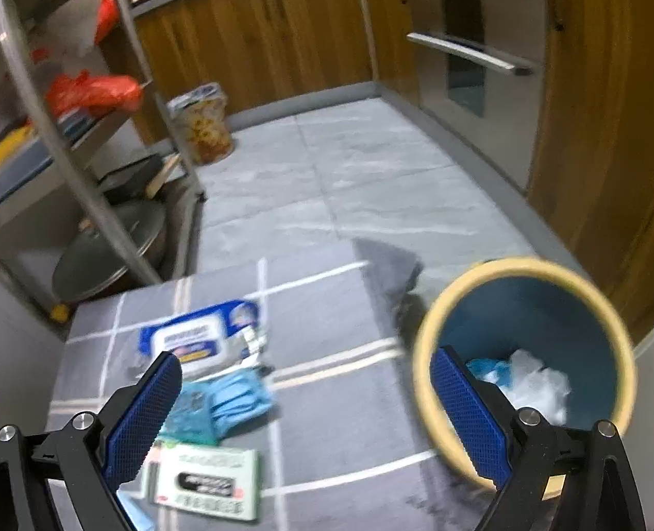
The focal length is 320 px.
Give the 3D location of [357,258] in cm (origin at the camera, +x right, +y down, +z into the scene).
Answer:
(4.0, -0.9, 41.3)

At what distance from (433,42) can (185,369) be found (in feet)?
3.02

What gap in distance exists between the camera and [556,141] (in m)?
0.46

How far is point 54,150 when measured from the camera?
0.30m

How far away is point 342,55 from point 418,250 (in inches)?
42.93

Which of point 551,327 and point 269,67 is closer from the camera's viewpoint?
point 551,327

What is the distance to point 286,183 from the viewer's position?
1008 millimetres

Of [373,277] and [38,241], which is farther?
[38,241]

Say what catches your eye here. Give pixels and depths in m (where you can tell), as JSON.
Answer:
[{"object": "steel shelving rack", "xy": [48, 130]}, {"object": "large pot lid", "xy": [111, 254]}, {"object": "floor", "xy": [333, 182], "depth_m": 0.967}, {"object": "grey checked mat", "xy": [321, 388], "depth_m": 0.305}]

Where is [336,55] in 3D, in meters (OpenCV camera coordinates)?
(0.060, -0.975, 1.242)

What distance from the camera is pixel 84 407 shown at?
309mm

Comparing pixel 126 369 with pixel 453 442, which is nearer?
pixel 453 442

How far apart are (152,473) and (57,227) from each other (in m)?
0.81

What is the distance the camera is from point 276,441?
27.2cm

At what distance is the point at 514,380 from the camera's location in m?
0.40

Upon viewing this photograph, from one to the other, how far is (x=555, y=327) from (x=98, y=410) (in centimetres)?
61.5

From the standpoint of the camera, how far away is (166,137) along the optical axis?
4.391 ft

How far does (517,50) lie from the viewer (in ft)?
1.46
